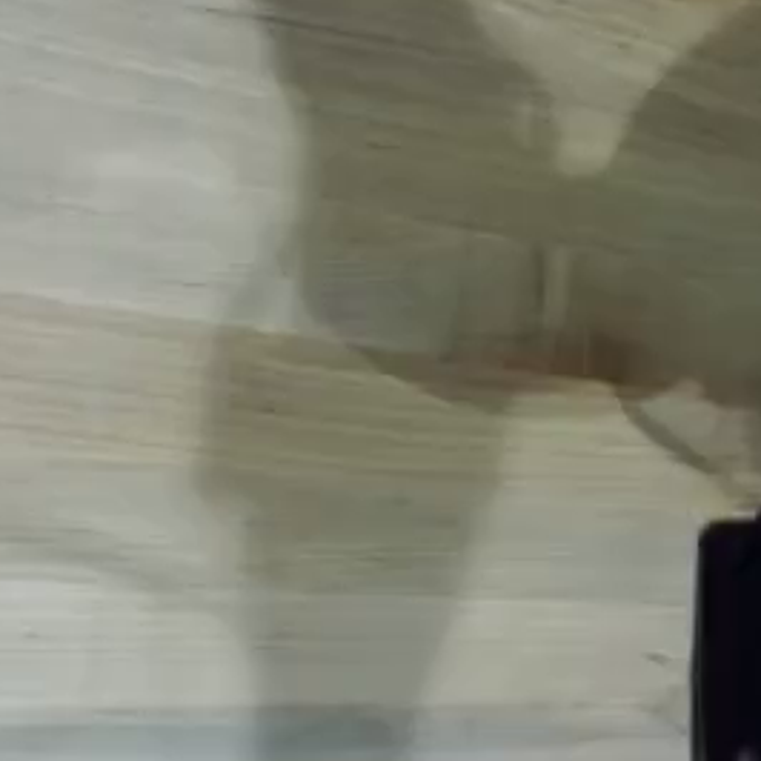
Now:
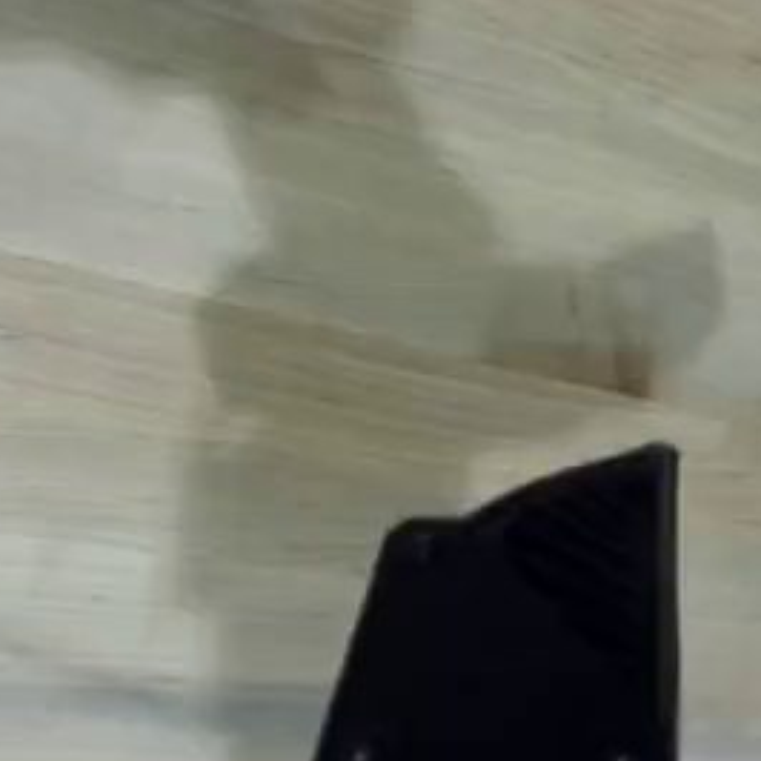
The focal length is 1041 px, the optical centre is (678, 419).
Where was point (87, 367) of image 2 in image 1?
out of view
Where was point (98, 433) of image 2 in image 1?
[11, 464]
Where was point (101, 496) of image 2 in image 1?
[22, 530]
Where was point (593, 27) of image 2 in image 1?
out of view
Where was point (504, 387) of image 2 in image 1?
[466, 383]
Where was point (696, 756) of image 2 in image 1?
hidden
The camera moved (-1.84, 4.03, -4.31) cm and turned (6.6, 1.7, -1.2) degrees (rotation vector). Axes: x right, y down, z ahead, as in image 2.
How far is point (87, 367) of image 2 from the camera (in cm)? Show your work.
Match in image 1: out of view, so can't triangulate
Estimated depth ~ 34.5 cm
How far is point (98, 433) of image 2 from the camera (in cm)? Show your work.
Match in image 1: (11, 464)
Lens distortion: small
Without the rotation = (11, 464) rotated by (-6.6, -1.7, 1.2) degrees = (-43, 573)
Disparity in x = -43 - 98 = -141 px
Pixels from centre = -43 - 678 = -721 px
Depth = (focal length * move right - pixels from centre * move ahead) / disparity = (1041 * (-1.84) - (-721) * (-4.31)) / (-141) = (-1915.44 - 3107.51) / (-141) = -5022.95 / (-141) = 35.6 cm
